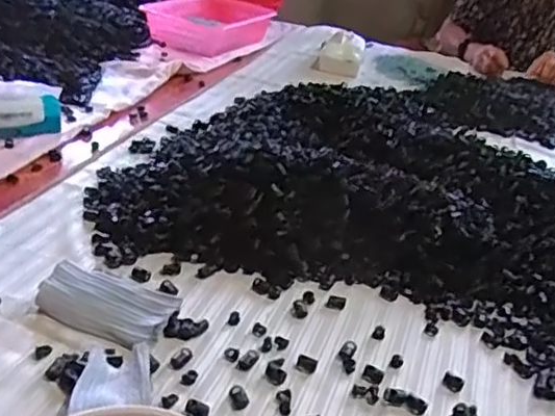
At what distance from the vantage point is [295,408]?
1.870ft

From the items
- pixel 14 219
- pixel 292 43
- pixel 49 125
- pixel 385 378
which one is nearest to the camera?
pixel 385 378

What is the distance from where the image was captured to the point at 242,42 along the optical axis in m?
1.489

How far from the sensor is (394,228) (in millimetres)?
774

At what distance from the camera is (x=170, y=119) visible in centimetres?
110.8

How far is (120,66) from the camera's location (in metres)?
1.311

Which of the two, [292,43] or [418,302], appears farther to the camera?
[292,43]

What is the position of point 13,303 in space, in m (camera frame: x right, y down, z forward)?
(-0.265, 0.096, 0.652)

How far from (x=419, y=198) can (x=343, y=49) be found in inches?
28.12

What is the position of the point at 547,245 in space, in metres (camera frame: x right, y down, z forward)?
(0.335, 0.047, 0.793)

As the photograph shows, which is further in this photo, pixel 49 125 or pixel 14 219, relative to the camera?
pixel 49 125

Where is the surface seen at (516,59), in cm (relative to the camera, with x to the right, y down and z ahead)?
(61.1, -37.9, 163.1)

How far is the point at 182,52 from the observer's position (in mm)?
1455

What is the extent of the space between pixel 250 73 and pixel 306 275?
705 millimetres

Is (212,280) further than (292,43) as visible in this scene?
No

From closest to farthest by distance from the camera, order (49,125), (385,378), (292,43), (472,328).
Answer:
(385,378) → (472,328) → (49,125) → (292,43)

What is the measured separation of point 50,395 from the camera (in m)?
0.558

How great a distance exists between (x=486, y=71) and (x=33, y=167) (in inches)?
42.08

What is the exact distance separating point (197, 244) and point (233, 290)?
7.7 centimetres

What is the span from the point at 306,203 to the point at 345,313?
0.151 m

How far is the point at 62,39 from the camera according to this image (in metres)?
1.267

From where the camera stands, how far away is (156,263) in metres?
0.728

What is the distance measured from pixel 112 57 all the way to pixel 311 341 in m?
0.903
